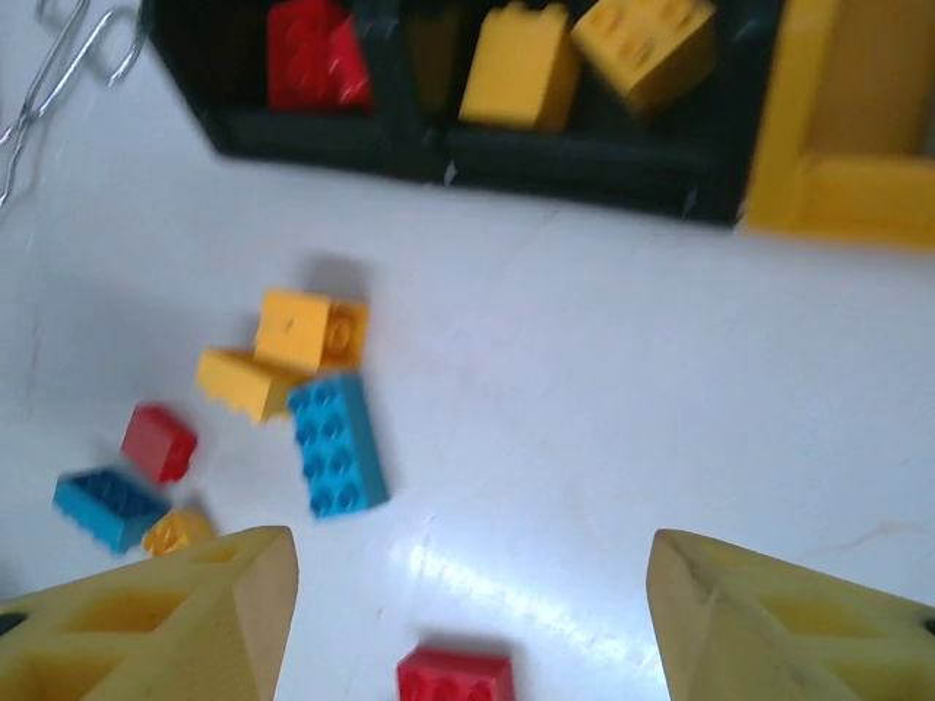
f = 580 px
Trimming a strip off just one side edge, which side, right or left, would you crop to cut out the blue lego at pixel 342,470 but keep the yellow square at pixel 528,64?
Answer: Left.
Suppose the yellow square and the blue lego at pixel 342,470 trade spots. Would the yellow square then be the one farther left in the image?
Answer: Yes.
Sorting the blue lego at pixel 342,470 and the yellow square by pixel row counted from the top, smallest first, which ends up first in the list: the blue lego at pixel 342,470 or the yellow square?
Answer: The yellow square.
